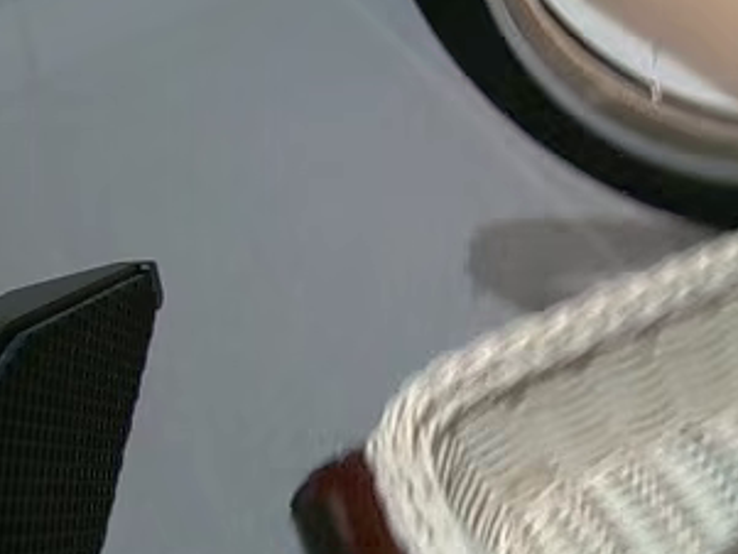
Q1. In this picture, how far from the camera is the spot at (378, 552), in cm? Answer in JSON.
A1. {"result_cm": 32.4}

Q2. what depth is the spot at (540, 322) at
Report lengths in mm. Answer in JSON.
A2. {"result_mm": 322}

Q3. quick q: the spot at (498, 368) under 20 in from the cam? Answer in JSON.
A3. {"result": true}

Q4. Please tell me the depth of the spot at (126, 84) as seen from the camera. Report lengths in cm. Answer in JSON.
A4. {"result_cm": 140.4}

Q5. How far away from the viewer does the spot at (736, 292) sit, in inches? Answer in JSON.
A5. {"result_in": 13.0}

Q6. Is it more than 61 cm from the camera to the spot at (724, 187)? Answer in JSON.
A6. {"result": false}

